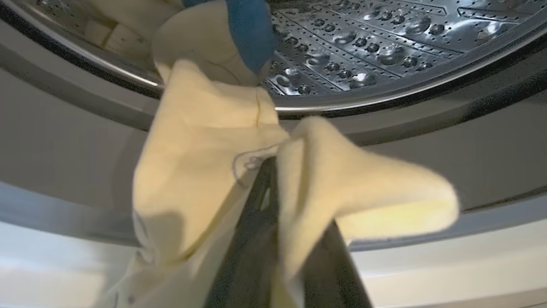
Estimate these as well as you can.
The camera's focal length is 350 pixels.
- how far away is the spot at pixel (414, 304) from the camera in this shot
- The z-distance from the camera to the spot at pixel (414, 304) is 23.4 cm.
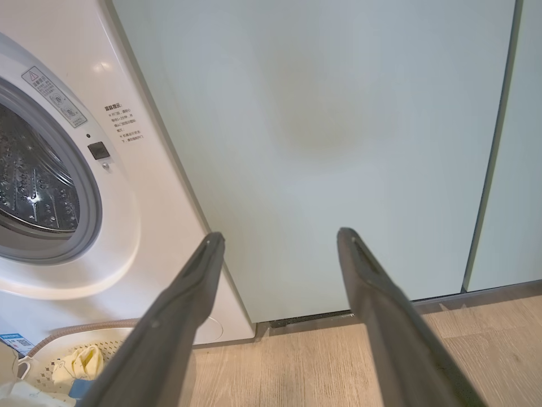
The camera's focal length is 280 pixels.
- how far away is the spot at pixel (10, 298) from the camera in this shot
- The z-distance from the camera to the spot at pixel (10, 298) is 54.2 cm.
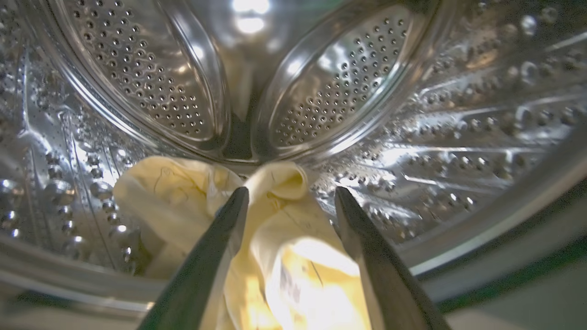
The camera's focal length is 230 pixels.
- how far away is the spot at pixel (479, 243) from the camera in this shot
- The z-distance from the camera to the spot at pixel (479, 243) is 13.5 cm.
